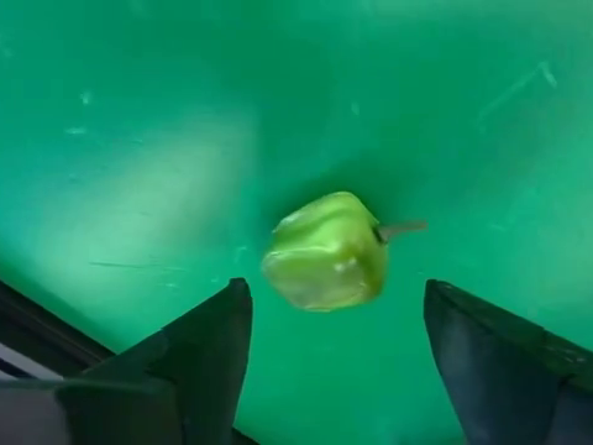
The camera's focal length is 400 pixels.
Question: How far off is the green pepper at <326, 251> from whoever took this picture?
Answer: Depth: 10 cm.

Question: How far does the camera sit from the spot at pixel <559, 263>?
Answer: Maybe 14 cm.

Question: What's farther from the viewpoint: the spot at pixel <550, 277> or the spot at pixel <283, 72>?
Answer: The spot at pixel <550, 277> is the farther one.

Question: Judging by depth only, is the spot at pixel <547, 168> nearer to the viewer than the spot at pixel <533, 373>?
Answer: no

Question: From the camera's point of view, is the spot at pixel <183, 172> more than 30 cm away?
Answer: no

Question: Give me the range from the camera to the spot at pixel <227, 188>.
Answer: Roughly 12 cm.

